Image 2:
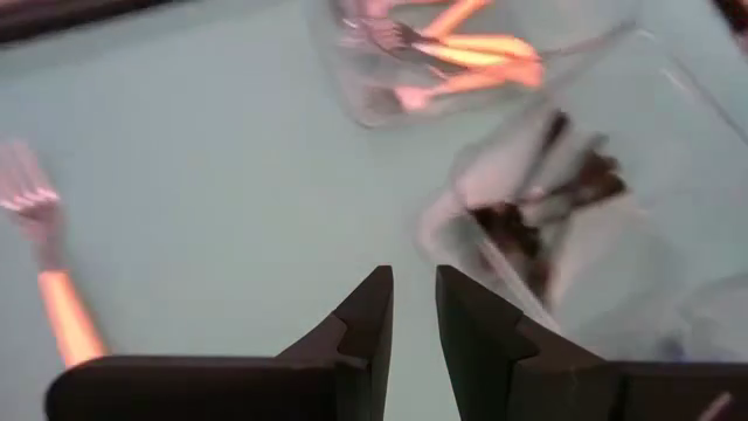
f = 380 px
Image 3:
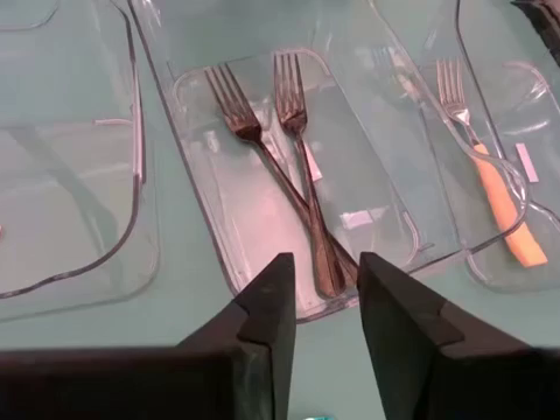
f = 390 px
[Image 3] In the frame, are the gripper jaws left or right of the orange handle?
Left

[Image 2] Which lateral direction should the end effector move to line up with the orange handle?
Left

